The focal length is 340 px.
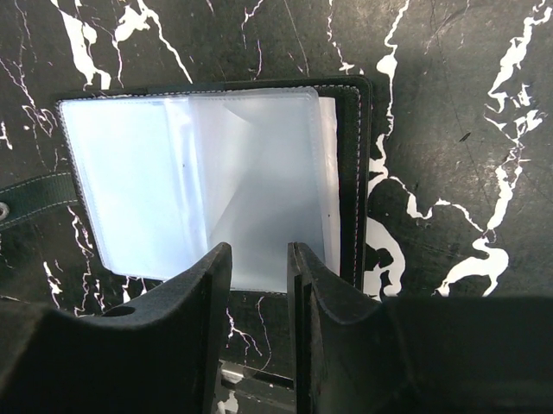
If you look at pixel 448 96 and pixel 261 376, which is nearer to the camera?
pixel 448 96

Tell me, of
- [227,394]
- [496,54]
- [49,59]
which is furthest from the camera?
[227,394]

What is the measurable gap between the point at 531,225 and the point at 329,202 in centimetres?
7.9

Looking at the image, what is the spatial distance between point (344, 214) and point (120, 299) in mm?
164

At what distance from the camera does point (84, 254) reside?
8.56 inches

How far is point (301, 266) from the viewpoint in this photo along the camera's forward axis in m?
0.112

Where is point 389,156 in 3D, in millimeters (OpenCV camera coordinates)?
(46, -22, 138)

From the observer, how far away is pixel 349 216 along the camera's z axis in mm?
148

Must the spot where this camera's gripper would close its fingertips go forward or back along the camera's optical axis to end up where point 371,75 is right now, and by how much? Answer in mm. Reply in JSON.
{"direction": "back", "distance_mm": 21}

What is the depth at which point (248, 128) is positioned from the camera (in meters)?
0.141

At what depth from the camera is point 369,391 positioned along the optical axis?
0.049 metres

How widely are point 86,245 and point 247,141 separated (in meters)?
0.139

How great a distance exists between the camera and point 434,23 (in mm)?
117

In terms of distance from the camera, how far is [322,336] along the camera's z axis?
2.61 inches

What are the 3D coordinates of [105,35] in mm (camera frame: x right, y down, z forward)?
(-79, -81, 155)

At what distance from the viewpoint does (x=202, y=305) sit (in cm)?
8.6

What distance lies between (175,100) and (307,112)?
0.193ft

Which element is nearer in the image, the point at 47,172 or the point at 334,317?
the point at 334,317

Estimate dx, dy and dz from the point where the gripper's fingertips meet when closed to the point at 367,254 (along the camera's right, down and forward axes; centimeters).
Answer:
(5.0, 0.4, 0.8)

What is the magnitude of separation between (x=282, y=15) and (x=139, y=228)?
0.404 ft

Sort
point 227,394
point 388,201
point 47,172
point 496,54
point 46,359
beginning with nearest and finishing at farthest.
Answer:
1. point 46,359
2. point 496,54
3. point 388,201
4. point 47,172
5. point 227,394

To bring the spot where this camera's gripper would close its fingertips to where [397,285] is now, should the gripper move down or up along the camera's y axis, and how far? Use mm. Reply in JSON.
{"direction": "down", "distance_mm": 19}

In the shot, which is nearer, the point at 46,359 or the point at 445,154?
the point at 46,359

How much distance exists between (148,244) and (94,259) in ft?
0.201

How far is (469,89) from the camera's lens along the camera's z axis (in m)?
0.121

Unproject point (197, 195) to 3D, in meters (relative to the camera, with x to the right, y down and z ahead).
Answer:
(-0.038, -0.007, 0.162)

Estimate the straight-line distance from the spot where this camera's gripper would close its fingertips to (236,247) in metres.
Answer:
0.021
